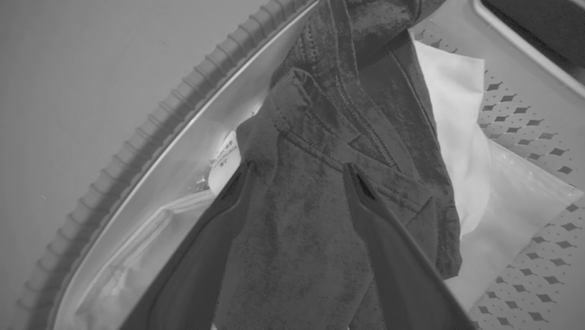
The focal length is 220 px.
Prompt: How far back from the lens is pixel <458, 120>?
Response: 6.1 inches.

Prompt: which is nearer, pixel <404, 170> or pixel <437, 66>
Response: Pixel <404, 170>.

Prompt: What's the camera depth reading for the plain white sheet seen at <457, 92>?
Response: 6.1 inches.

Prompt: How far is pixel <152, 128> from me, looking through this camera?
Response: 3.9 inches.

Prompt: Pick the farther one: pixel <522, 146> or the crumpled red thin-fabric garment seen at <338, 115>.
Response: Pixel <522, 146>.

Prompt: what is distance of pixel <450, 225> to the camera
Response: 5.9 inches.

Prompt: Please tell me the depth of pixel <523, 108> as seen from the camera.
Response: 5.7 inches.

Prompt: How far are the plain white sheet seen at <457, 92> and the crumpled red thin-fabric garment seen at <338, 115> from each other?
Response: 3.8 inches.

